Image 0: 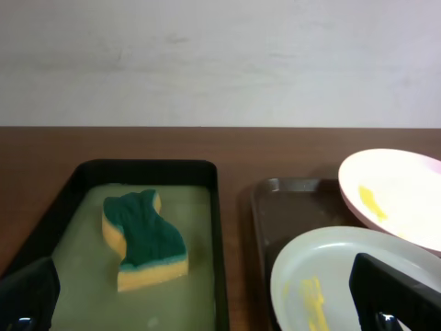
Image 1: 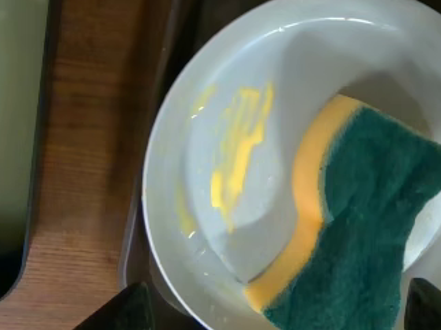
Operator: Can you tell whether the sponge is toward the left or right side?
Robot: right
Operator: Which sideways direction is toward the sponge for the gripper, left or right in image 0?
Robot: left
